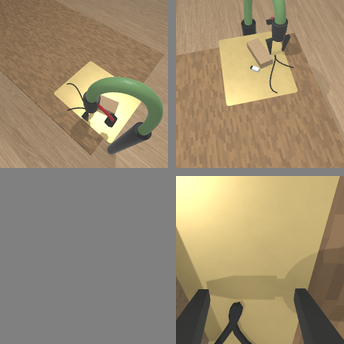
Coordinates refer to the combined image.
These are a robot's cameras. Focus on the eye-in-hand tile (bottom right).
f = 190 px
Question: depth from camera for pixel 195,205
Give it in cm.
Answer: 11.9 centimeters.

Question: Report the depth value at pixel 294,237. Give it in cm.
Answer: 13.2 centimeters.

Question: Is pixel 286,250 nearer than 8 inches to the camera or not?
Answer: Yes.

